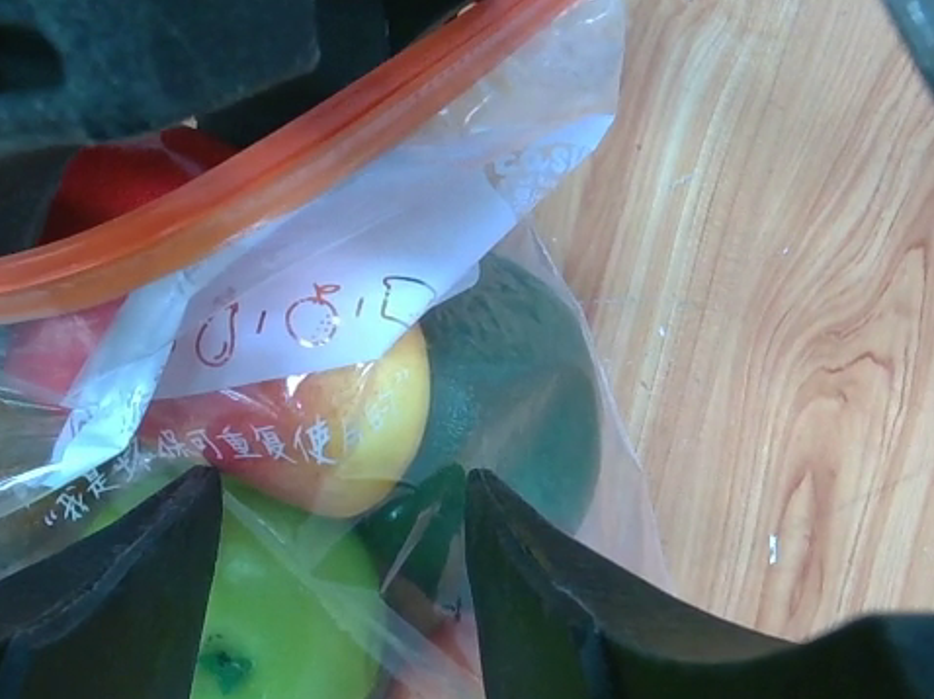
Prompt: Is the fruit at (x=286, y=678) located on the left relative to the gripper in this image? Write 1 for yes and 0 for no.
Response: 1

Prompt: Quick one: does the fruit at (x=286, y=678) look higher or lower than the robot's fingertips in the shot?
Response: lower

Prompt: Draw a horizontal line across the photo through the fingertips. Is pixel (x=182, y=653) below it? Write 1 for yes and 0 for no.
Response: 1

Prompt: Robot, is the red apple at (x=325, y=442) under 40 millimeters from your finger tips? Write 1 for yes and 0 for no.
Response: 1

